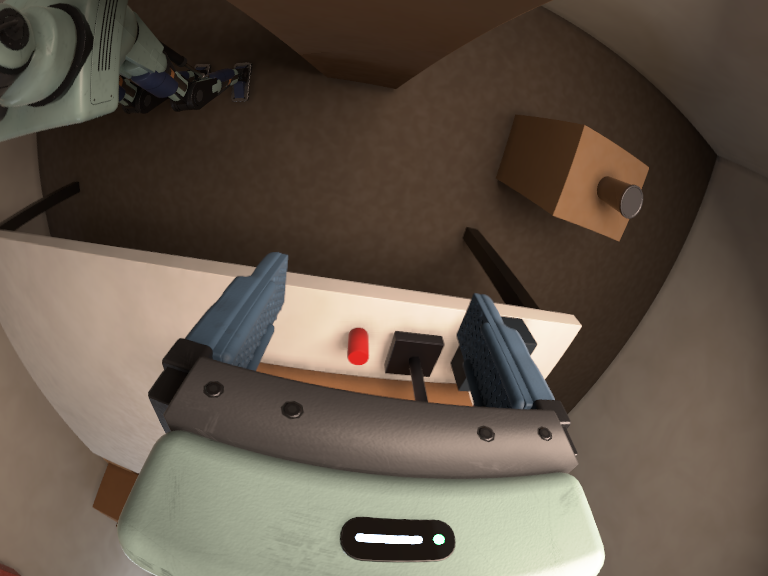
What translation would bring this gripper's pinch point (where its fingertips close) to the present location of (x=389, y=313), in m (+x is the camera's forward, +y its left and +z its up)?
(0.468, -0.014, -0.047)

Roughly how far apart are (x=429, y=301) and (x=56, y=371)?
1.559m

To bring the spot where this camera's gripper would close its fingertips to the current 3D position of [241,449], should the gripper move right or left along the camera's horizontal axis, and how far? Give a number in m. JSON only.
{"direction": "left", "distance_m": 0.024}

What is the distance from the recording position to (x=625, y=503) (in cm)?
139.4

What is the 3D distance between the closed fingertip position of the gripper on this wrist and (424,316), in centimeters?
48.9

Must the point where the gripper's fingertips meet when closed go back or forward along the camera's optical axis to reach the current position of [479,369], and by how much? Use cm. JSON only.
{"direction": "back", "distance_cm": 2.8}

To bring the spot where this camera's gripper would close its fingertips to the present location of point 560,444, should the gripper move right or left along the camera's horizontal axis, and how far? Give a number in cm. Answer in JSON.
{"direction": "right", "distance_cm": 4.8}

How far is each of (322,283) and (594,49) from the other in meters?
1.537

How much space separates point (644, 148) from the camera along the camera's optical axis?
1.080m

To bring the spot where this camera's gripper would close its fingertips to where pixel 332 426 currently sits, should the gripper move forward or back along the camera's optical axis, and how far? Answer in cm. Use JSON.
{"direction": "back", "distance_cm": 9.8}

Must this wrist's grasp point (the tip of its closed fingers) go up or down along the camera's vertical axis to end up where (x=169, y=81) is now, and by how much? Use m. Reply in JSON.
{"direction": "up", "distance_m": 0.479}

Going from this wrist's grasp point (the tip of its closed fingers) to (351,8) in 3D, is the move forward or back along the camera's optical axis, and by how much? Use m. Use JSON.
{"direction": "forward", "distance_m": 0.063}

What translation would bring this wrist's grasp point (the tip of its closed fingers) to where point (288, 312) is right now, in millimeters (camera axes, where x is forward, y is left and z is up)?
(452, 194, -46)

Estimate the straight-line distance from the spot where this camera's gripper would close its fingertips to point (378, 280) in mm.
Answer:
1294

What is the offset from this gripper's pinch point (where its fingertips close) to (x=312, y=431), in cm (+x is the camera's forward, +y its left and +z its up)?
(-10.0, 1.1, -2.3)

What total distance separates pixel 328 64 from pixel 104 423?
1758 mm

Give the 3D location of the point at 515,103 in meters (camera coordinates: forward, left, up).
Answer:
(1.012, -0.543, 0.762)

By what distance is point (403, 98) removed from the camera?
1004 millimetres

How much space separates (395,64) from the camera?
49.7 cm

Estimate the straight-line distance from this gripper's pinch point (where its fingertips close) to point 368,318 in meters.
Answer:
0.477
